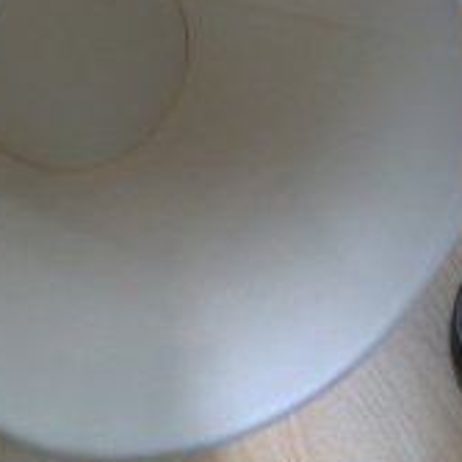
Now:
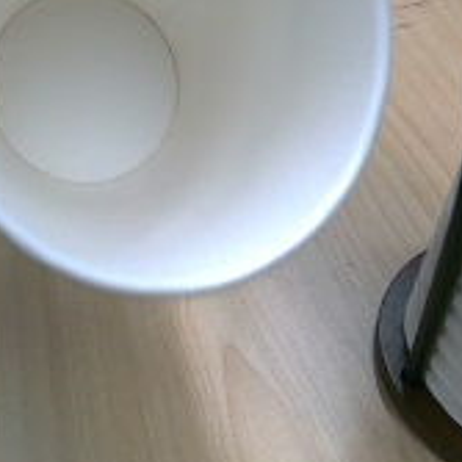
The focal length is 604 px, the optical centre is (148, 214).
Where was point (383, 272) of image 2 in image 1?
[454, 265]
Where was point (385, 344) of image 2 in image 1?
out of view
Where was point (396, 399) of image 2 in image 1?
out of view
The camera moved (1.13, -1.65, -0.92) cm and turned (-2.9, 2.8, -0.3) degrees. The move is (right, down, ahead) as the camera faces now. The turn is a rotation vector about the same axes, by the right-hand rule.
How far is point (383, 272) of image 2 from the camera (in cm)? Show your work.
In image 1: (454, 265)
Lens distortion: small
With the camera's turn undone = (454, 265) rotated by (2.9, -2.8, 0.3) degrees = (417, 235)
Shift in y = 235 - 272 = -37 px
Pixels from centre = 235 - 214 = 21 px
Depth = (focal length * move down - pixels from centre * move ahead) / shift = (604 * (-1.65) - 21 * (-0.92)) / (-37) = (-996.6 - (-19.32)) / (-37) = -977.28 / (-37) = 26.4 cm
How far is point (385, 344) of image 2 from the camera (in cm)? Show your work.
In image 1: out of view, so can't triangulate
Depth ≈ 23.3 cm
